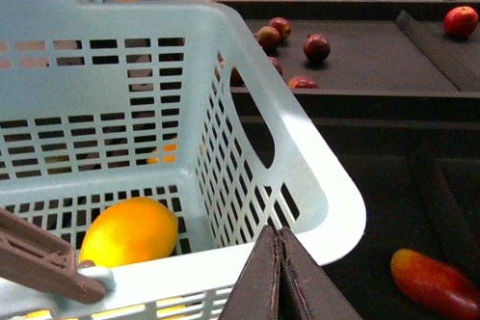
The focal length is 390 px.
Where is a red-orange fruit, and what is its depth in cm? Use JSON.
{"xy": [436, 283], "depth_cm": 48.9}
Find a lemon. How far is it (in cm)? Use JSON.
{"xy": [128, 230], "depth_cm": 30.7}
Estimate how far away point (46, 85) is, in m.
0.347
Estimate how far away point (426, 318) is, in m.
0.487
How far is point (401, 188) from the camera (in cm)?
69.6
